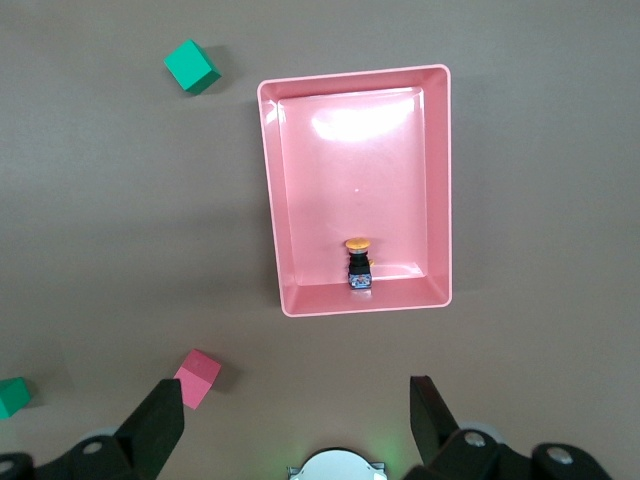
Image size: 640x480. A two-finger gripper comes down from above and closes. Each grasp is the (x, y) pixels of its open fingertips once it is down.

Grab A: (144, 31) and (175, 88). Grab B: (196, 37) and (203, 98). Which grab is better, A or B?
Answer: B

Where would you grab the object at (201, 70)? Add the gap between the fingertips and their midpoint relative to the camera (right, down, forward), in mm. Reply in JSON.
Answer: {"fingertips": [[182, 39], [209, 97]], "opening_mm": 85, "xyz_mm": [-182, -249, 553]}

